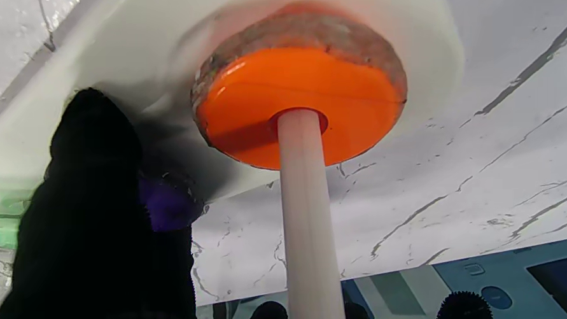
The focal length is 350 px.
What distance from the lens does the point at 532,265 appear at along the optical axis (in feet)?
1.329

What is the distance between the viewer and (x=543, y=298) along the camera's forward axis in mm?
383

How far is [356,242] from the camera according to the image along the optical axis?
23.6cm

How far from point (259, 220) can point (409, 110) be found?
11.4 cm

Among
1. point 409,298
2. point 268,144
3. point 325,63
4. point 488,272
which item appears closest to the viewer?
point 325,63

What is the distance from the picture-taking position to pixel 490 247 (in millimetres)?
245

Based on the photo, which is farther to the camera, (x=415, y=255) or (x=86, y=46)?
(x=415, y=255)

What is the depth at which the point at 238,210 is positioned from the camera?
0.189 meters

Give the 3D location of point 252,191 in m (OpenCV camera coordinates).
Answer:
(-0.015, 0.016, 0.169)

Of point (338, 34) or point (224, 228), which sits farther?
point (224, 228)

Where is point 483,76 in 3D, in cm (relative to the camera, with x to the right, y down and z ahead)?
(5.9, -2.4, 11.0)

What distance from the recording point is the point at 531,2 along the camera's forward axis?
90 millimetres

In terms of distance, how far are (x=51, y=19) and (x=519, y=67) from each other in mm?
129

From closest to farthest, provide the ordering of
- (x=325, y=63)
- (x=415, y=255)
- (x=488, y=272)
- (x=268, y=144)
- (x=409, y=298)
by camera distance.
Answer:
(x=325, y=63)
(x=268, y=144)
(x=415, y=255)
(x=488, y=272)
(x=409, y=298)

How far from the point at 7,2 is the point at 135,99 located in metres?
0.037

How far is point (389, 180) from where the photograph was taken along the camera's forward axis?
0.164m

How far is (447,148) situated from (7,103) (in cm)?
16.0

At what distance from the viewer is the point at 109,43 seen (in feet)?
0.274

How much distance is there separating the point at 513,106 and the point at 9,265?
368 mm

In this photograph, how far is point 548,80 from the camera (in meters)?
0.112

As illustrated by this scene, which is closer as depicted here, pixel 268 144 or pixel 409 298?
pixel 268 144

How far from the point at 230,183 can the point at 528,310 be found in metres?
0.406

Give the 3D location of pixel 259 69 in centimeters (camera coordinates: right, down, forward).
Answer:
(-0.5, -2.0, 7.8)
